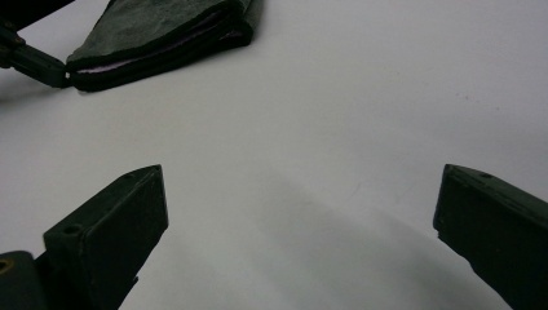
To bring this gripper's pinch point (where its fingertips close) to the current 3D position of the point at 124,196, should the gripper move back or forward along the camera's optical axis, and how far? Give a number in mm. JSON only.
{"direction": "back", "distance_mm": 41}

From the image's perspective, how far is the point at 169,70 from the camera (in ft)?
0.847

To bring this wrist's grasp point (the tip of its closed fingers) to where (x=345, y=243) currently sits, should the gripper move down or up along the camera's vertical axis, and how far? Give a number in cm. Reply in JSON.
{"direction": "down", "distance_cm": 3.2}

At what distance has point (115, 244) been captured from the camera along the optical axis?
0.216 feet

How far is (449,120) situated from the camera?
0.480 ft

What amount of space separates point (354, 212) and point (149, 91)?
206mm

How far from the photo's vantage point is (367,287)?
111 millimetres

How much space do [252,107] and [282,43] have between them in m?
0.075

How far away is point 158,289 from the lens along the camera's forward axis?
134mm

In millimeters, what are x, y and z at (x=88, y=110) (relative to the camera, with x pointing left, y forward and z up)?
(170, 257, 41)

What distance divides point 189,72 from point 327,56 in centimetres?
12.1

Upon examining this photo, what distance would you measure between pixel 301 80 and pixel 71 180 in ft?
0.593

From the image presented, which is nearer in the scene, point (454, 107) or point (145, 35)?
point (454, 107)

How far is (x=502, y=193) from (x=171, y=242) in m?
0.141

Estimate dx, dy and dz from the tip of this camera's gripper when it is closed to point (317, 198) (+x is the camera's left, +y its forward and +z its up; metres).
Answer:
(-0.013, 0.028, -0.015)

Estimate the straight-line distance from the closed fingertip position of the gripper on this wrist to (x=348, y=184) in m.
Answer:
0.041

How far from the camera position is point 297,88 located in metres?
0.195

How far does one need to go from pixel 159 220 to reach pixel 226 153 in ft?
0.305

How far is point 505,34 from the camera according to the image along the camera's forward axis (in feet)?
0.561

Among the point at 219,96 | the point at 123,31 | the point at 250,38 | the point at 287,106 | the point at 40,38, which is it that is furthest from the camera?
the point at 40,38

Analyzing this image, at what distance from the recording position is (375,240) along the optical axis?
12.0 cm

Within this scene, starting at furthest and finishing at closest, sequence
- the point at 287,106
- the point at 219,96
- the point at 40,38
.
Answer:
the point at 40,38
the point at 219,96
the point at 287,106

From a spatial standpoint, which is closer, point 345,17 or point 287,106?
point 287,106

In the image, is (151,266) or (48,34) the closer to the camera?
(151,266)

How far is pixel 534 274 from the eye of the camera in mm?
61

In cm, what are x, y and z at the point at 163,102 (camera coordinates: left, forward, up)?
(9.1, 23.1, 4.3)

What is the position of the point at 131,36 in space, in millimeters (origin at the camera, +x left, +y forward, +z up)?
(135, 265, 112)
